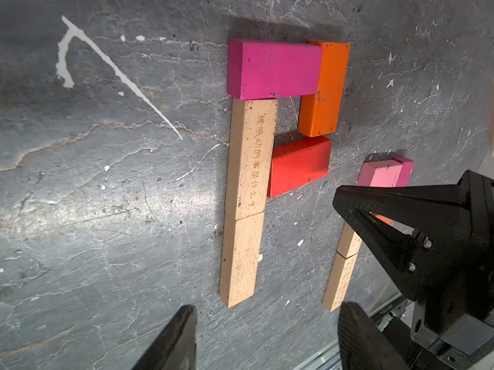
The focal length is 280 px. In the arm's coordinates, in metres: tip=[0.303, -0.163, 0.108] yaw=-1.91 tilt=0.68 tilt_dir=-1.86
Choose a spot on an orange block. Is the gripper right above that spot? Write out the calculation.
Orange block: pixel (318, 105)
Going straight down, the gripper lands at: (165, 200)
Gap right in the image: about 0.106 m
Gap up in the image: about 0.039 m
Image right, in the arm's axes = (cos(yaw), sin(yaw)) = (cos(-1.91), sin(-1.91)) = (-0.333, -0.943)
Image up, in the arm's axes = (-sin(yaw), cos(yaw)) = (0.943, -0.333)
Move = gap right * image right + gap up * image up = 0.106 * (-0.333, -0.943) + 0.039 * (0.943, -0.333) = (0.001, -0.113) m
New position = tip + move = (0.303, -0.163) + (0.001, -0.113) = (0.304, -0.276) m
Distance to move = sqrt(0.001^2 + (-0.113)^2) = 0.113 m
Lined up (within 0.02 m)? 0.113 >= 0.02, so no
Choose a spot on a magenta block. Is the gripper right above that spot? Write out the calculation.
Magenta block: pixel (271, 69)
Going straight down, the gripper lands at: (165, 200)
Gap right in the image: about 0.064 m
Gap up in the image: about 0.065 m
Image right, in the arm's axes = (cos(yaw), sin(yaw)) = (cos(-1.91), sin(-1.91)) = (-0.333, -0.943)
Image up, in the arm's axes = (-sin(yaw), cos(yaw)) = (0.943, -0.333)
Move = gap right * image right + gap up * image up = 0.064 * (-0.333, -0.943) + 0.065 * (0.943, -0.333) = (0.040, -0.082) m
New position = tip + move = (0.303, -0.163) + (0.040, -0.082) = (0.343, -0.245) m
Distance to move = sqrt(0.040^2 + (-0.082)^2) = 0.091 m
Lined up (within 0.02 m)? 0.091 >= 0.02, so no
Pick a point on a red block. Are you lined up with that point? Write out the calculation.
Red block: pixel (299, 163)
Going straight down, the gripper lands at: (165, 200)
Gap right in the image: about 0.092 m
Gap up in the image: about 0.002 m
Image right, in the arm's axes = (cos(yaw), sin(yaw)) = (cos(-1.91), sin(-1.91)) = (-0.333, -0.943)
Image up, in the arm's axes = (-sin(yaw), cos(yaw)) = (0.943, -0.333)
Move = gap right * image right + gap up * image up = 0.092 * (-0.333, -0.943) + 0.002 * (0.943, -0.333) = (-0.029, -0.087) m
New position = tip + move = (0.303, -0.163) + (-0.029, -0.087) = (0.274, -0.250) m
Distance to move = sqrt((-0.029)^2 + (-0.087)^2) = 0.092 m
Lined up (within 0.02 m)? 0.092 >= 0.02, so no
